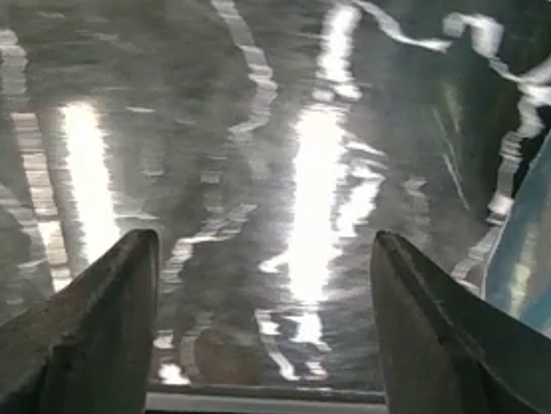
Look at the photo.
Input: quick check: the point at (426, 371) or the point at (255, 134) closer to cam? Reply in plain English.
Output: The point at (426, 371) is in front.
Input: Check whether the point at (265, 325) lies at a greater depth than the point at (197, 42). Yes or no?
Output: yes
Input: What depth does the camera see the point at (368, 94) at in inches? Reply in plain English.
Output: 7.3 inches.
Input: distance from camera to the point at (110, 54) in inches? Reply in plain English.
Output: The point at (110, 54) sits about 7.0 inches away.
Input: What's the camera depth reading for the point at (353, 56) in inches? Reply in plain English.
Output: Close to 7.0 inches.
